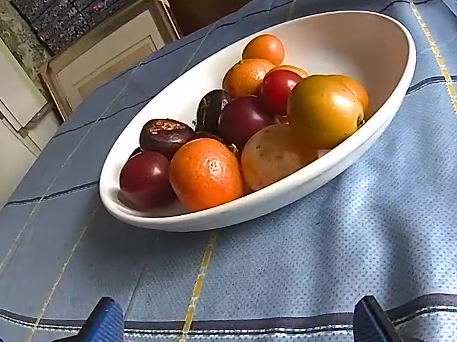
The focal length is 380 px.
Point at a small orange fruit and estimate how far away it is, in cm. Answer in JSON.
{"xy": [204, 170], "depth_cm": 20.0}
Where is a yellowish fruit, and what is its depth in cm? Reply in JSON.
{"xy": [325, 111], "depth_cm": 17.4}
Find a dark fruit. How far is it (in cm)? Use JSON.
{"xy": [145, 187], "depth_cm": 24.6}
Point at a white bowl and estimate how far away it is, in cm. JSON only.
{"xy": [370, 47], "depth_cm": 27.1}
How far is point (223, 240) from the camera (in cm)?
23.0
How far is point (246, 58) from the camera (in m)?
0.340
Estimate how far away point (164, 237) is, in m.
0.264
